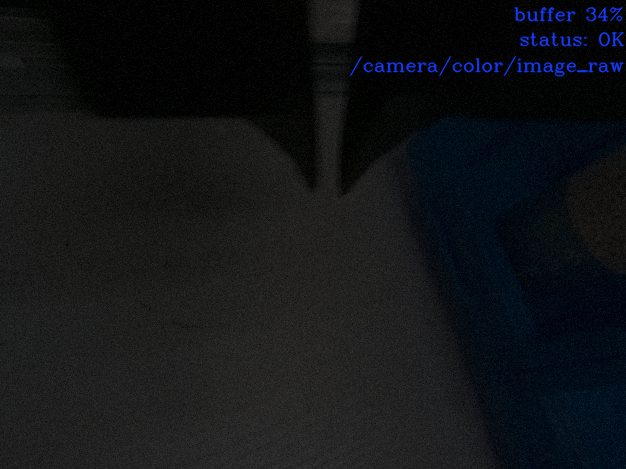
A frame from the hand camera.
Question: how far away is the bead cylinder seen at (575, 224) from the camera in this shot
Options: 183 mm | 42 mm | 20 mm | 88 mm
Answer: 183 mm

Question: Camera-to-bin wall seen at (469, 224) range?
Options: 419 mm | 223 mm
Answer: 223 mm

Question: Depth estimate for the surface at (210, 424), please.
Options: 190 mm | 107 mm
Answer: 190 mm

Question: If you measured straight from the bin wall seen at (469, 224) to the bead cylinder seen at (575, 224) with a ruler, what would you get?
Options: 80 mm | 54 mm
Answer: 54 mm

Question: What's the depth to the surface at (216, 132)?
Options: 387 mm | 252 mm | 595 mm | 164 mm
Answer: 252 mm

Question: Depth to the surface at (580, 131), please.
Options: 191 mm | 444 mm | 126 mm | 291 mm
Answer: 291 mm

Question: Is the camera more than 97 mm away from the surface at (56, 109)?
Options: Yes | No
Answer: Yes

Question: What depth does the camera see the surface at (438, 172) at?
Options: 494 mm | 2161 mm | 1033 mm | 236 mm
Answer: 236 mm

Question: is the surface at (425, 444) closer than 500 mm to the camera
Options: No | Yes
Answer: Yes

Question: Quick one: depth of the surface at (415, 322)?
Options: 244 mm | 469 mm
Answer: 244 mm

